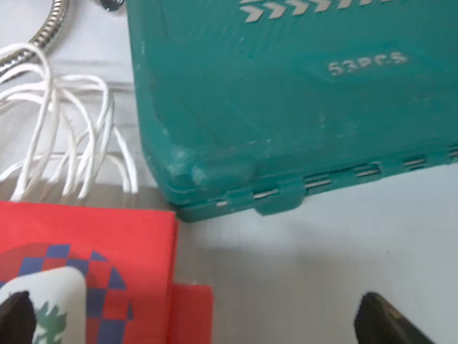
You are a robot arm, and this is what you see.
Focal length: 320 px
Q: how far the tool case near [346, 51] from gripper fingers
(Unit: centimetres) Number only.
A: 13.5
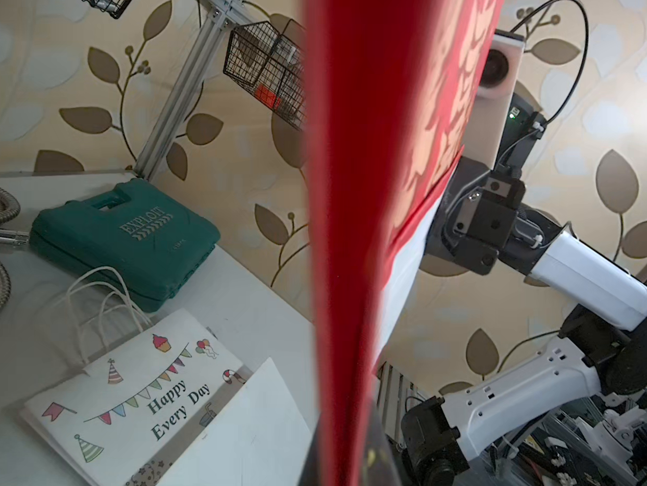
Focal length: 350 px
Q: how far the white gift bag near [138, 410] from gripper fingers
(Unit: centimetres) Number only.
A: 37.9
